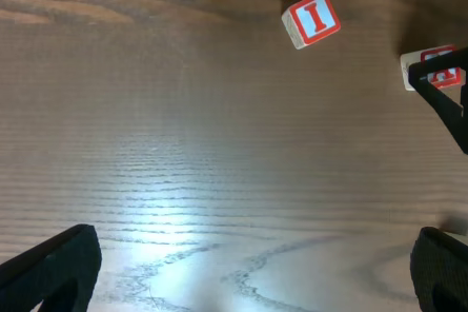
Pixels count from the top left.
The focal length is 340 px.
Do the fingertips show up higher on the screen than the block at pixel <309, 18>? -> no
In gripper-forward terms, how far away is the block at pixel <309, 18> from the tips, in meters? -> 0.180
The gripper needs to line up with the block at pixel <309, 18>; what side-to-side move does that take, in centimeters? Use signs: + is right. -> 4.1
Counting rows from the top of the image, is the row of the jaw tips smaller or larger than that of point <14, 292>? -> smaller
